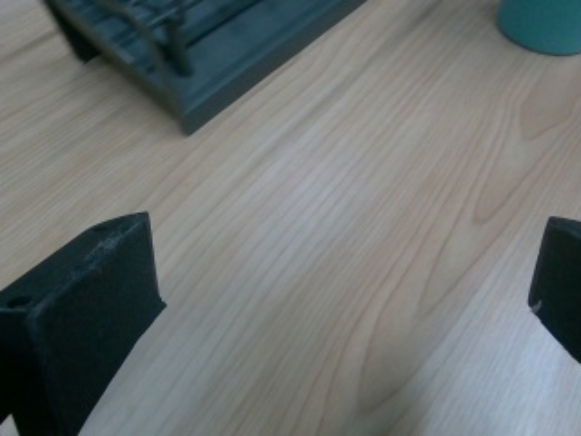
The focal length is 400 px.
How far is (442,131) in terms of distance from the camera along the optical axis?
0.193 metres

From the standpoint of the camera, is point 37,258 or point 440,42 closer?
point 37,258

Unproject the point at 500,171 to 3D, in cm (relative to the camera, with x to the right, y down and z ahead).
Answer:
(9.7, -2.1, 17.8)

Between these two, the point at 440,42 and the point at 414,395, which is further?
the point at 440,42

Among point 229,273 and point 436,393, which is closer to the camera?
point 436,393

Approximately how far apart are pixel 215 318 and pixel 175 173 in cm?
7.4

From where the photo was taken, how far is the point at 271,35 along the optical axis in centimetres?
21.4

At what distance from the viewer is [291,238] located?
0.539ft

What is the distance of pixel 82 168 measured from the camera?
19.0 cm

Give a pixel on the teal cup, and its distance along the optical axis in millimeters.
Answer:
(558, 19), 204 millimeters

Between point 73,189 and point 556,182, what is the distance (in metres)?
0.220

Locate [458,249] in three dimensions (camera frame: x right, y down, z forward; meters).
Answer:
(0.068, 0.013, 0.157)

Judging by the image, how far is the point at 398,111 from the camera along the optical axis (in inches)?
7.93

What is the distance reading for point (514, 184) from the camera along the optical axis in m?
0.173

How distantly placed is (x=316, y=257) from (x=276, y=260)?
0.016m

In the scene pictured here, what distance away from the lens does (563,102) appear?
20.0cm

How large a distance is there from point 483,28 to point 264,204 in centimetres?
18.4

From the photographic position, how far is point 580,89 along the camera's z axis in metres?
0.205
